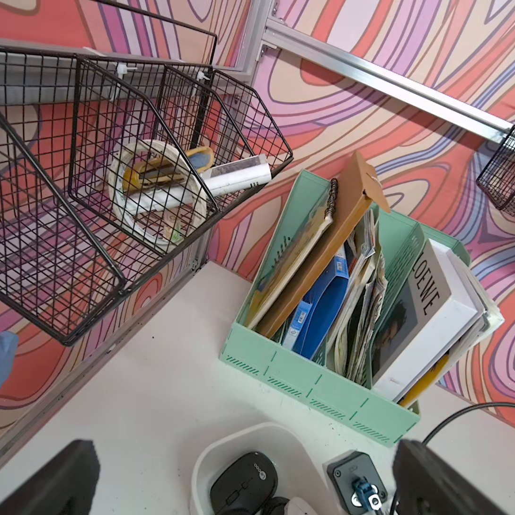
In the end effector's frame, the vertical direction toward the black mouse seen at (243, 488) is down.
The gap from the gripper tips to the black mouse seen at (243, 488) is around 13.9 inches.
